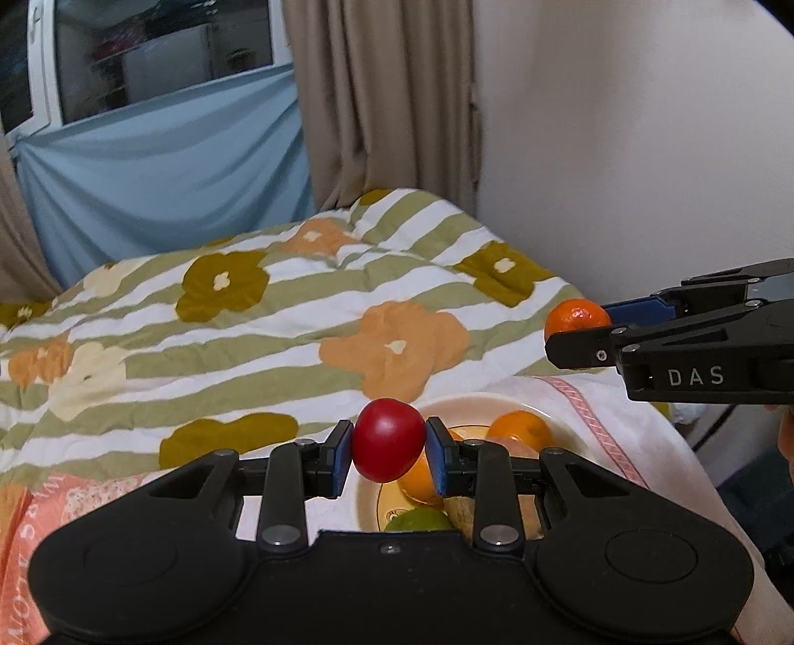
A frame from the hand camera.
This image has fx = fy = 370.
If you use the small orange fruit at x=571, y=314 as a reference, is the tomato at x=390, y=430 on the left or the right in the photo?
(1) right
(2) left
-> (2) left
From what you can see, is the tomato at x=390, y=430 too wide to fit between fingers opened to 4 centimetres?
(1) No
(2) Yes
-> (1) No
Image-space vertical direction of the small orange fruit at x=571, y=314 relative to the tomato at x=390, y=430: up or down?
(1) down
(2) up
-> (2) up
